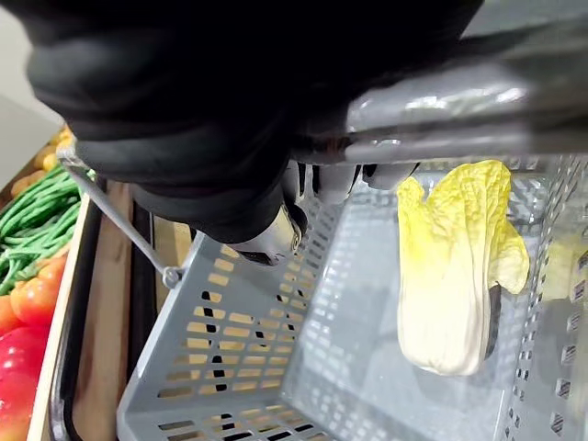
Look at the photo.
**Question:** Range to the spot at pixel column 196, row 416, in centimetres?
**Answer:** 24.3 cm

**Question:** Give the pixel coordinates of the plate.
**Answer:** I can't find the plate in this picture.

**Question:** Give me the depth of the spot at pixel column 340, row 266. Give it in centimetres.
**Answer:** 36.7 cm

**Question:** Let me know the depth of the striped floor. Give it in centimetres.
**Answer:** I can't see the striped floor here.

**Question:** What's the distance to the yellow cabbage from the camera position, in centimetres?
**Answer:** 23.7 cm

